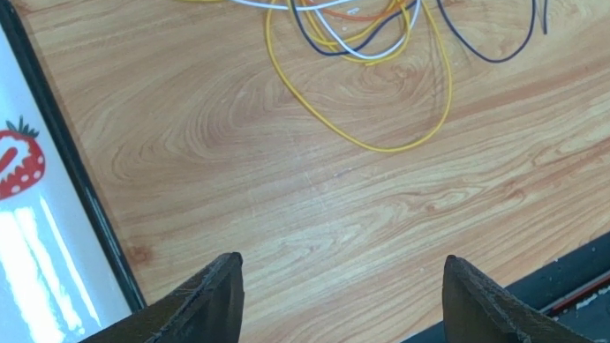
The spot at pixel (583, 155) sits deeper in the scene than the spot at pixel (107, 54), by 0.102 m.
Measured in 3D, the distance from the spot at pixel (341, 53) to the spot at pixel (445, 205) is 0.123 m.
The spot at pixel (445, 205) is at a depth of 0.382 m.
